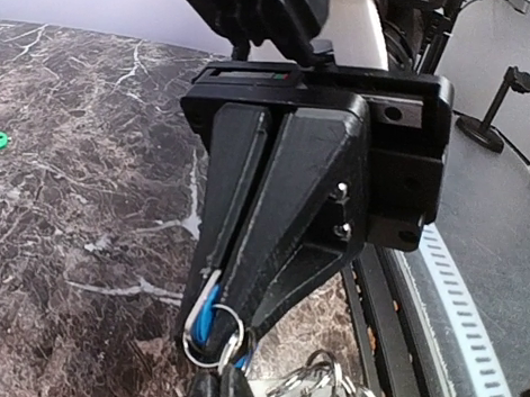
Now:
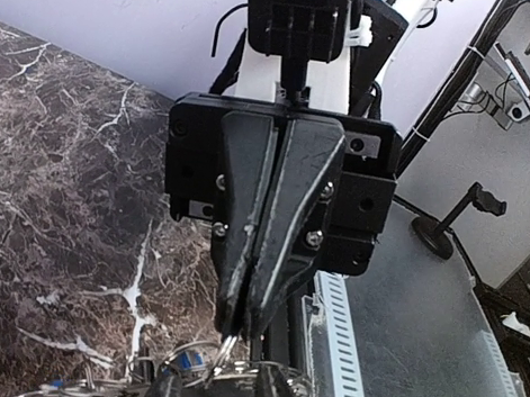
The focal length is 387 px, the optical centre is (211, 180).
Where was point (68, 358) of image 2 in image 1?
[133, 303]
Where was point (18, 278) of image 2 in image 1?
[60, 230]
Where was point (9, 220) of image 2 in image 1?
[39, 177]
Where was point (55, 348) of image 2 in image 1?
[116, 295]
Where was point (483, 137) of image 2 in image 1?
[502, 29]
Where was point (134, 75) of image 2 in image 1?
[141, 34]
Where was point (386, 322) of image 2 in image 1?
[464, 213]
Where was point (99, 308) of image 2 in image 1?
[159, 244]
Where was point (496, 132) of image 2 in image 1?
[514, 16]
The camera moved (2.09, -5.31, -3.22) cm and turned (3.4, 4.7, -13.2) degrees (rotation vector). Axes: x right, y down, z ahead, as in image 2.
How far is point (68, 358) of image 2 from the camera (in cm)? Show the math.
Match in image 1: (133, 303)
Lens distortion: too large to triangulate
Depth by eye ≈ 23.3 cm
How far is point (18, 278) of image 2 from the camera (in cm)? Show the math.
Match in image 1: (60, 230)
Lens distortion: too large to triangulate
Depth by eye ≈ 26.2 cm
